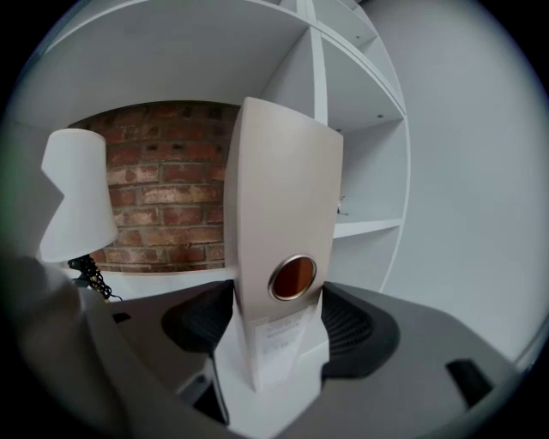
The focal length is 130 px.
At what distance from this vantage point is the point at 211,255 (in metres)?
0.367

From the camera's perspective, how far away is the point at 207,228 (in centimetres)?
34.9

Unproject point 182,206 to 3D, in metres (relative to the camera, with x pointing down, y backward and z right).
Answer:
(-0.032, -0.309, -0.258)

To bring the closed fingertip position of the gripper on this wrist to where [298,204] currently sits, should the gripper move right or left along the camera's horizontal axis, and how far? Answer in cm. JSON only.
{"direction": "right", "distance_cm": 1.7}

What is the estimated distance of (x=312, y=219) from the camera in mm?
62

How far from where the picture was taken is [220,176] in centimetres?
33.6

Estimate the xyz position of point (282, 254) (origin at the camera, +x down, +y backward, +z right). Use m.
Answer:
(0.017, -0.059, 0.003)

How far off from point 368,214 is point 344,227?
237 mm

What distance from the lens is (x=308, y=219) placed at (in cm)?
6.1

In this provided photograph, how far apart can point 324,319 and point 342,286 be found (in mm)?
29

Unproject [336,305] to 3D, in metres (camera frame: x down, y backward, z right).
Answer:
(0.051, -0.063, 0.035)

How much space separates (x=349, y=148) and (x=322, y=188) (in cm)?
38.0

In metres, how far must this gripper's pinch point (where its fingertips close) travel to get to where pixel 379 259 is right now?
0.308

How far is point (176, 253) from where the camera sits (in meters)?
0.321

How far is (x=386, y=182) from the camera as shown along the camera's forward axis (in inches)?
9.66

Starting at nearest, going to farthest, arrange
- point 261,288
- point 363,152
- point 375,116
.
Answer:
point 261,288
point 375,116
point 363,152

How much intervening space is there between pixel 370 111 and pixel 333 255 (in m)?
0.417

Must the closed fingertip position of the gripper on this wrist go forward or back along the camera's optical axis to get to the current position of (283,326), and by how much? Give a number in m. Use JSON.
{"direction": "back", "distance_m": 0.031}

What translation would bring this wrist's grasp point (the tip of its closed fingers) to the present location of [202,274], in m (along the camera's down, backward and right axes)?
(0.093, -0.185, -0.185)

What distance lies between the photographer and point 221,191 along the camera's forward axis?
346 mm

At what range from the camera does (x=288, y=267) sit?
6.2 centimetres

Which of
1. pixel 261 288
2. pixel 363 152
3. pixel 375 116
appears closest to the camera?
pixel 261 288

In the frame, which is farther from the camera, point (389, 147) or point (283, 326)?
point (389, 147)

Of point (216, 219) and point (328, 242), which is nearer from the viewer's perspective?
point (328, 242)

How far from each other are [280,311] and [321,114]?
0.150 metres

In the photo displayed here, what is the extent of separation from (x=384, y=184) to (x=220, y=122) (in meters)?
0.459

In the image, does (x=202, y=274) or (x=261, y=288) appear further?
(x=202, y=274)
